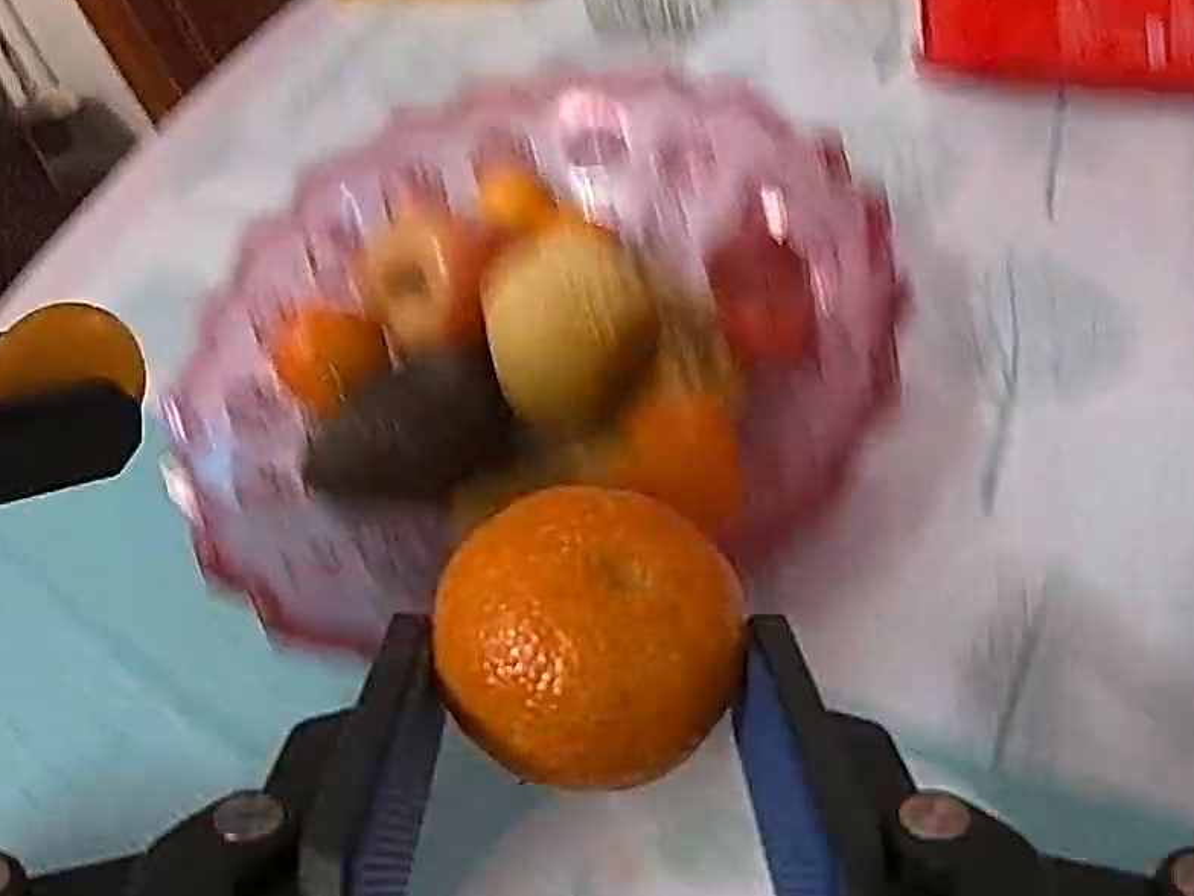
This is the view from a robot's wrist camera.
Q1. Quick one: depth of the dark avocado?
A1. ~32.0 centimetres.

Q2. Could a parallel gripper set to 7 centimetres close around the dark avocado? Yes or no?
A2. Yes.

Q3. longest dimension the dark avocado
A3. ~7.6 centimetres.

